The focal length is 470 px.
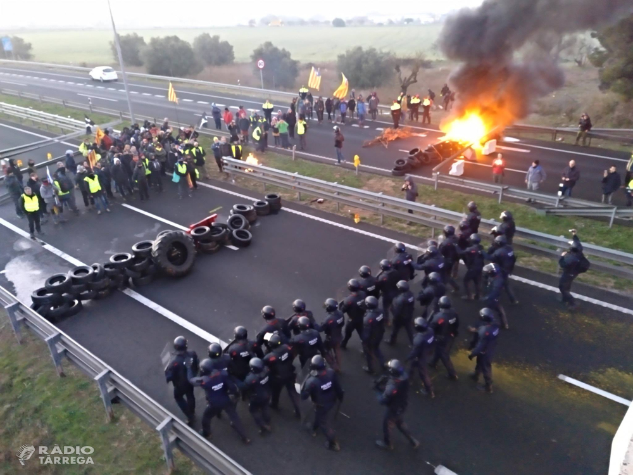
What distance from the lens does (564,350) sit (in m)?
7.96

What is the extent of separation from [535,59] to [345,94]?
818cm

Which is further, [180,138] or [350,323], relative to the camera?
[180,138]

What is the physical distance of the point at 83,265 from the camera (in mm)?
11609

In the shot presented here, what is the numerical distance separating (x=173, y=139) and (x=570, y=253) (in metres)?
14.6

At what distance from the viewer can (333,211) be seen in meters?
13.9

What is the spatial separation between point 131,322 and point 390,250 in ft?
19.6

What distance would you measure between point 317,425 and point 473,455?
209cm

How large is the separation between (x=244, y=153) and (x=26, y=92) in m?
25.5

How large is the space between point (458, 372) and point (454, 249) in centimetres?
264

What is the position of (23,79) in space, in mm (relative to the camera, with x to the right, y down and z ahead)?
(-25652, -13838, 41375)

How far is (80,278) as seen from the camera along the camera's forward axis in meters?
9.68

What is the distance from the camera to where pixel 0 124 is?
26516mm

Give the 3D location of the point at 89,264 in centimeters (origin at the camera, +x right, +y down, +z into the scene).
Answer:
(-559, 66, 1163)

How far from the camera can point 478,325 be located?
7406 mm

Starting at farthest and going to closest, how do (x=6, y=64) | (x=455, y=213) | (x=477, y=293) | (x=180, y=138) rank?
(x=6, y=64) > (x=180, y=138) > (x=455, y=213) > (x=477, y=293)

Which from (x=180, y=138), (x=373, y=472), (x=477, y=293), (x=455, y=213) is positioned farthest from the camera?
(x=180, y=138)

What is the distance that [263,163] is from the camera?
18391 millimetres

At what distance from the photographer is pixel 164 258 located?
10.6 meters

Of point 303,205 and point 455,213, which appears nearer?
point 455,213

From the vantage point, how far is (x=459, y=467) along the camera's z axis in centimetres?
605

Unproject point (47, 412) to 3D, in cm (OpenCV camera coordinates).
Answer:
(-414, 269, 727)
